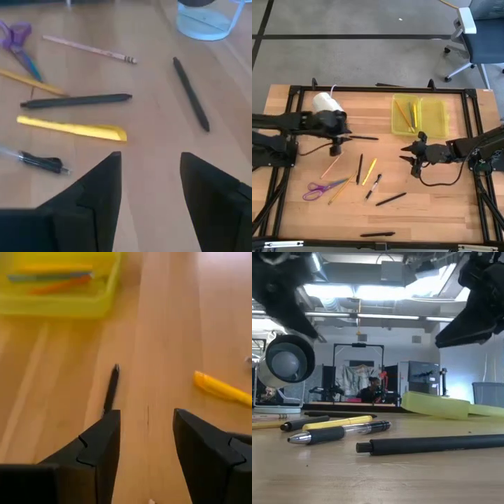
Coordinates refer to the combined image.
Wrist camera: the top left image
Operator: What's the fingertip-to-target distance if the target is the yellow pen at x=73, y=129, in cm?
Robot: 17.7 centimetres
